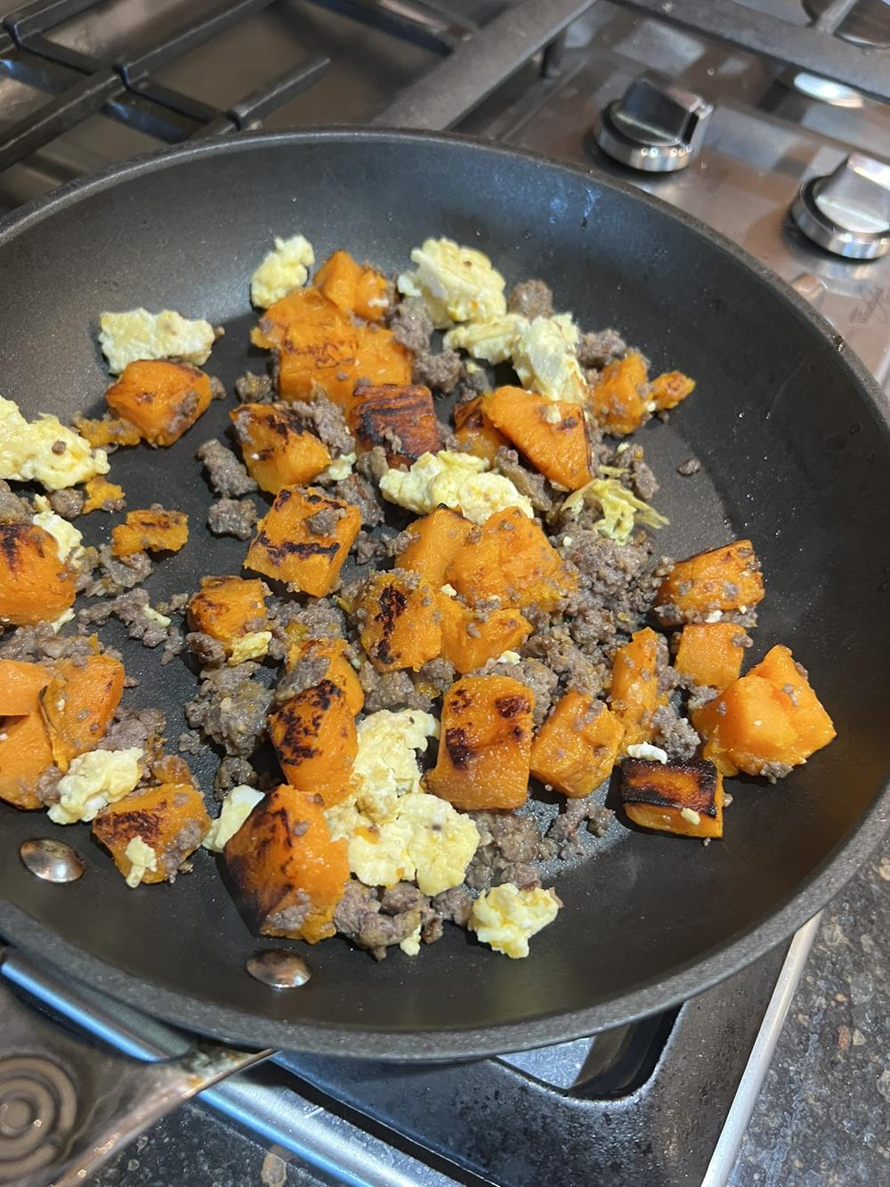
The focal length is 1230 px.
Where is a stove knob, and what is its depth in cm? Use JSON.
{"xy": [654, 126], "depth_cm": 44.7}
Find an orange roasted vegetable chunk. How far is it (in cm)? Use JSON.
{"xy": [288, 866], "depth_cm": 27.8}
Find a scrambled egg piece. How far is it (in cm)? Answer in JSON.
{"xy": [452, 487], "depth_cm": 34.3}
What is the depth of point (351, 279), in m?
0.382
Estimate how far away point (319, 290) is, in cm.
38.2
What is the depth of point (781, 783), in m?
0.315
